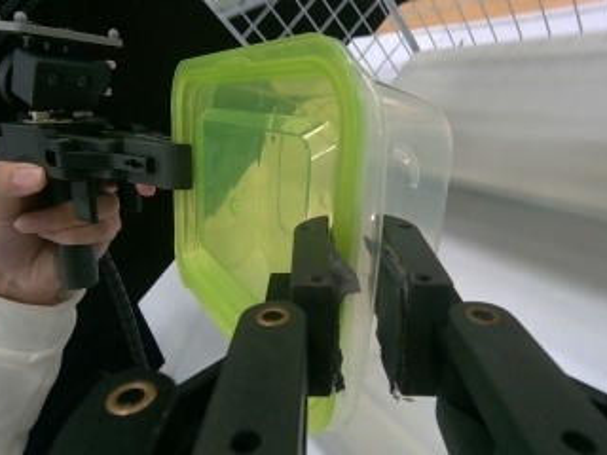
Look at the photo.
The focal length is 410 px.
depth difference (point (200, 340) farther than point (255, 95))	0.24 m
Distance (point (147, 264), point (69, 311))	0.91 m
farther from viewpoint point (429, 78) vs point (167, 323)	Point (167, 323)
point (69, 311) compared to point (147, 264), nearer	Point (69, 311)
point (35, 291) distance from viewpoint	0.32 m
